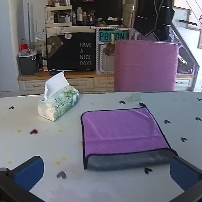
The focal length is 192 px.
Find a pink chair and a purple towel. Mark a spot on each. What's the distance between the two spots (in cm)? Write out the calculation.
Pink chair: at (146, 66), depth ≈ 204.2 cm
Purple towel: at (122, 131), depth ≈ 67.8 cm
Offset across the image ≈ 69.7 cm
Depth offset = 204.2 − 67.8 = 136.4 cm
Total distance = √(offset across the image² + depth offset²) = √(69.7² + 136.4²) = 153.2 cm
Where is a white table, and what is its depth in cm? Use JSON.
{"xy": [4, 144], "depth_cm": 59.2}
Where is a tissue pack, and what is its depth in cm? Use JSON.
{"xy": [58, 103], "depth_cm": 71.2}
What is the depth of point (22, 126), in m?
0.681
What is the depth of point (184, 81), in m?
2.522
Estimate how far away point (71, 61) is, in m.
2.256
